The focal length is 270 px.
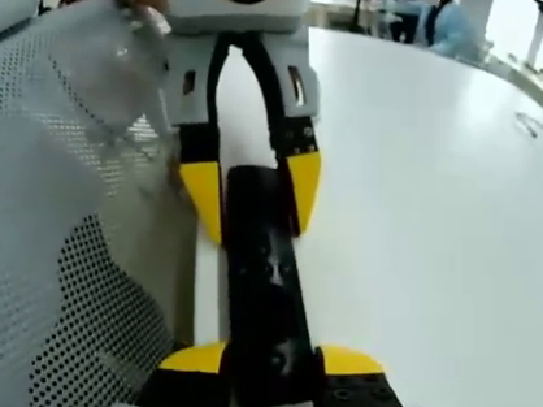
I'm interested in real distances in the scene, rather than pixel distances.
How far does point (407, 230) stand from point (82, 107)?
0.257 meters

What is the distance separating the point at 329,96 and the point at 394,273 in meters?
0.240

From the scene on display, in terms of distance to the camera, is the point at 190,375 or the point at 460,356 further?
the point at 460,356

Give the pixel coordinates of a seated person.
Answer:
(443, 14)

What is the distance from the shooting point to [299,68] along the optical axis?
14.9 centimetres

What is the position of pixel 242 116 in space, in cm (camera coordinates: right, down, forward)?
(-2.9, -8.8, 26.7)

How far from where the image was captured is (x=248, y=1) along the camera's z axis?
0.108m

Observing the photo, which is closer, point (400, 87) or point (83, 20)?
point (83, 20)

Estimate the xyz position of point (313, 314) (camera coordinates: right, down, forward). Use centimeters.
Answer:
(2.3, 5.9, 13.7)

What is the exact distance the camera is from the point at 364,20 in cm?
165.0

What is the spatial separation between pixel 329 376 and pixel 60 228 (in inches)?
6.73

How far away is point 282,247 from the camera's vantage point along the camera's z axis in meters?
0.142

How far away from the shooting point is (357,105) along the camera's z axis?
30.7 centimetres

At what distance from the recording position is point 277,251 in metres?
0.139

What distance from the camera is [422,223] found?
0.606ft

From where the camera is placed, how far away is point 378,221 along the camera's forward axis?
0.183m

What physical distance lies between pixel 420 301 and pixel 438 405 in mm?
66

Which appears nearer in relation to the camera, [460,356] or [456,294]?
[460,356]
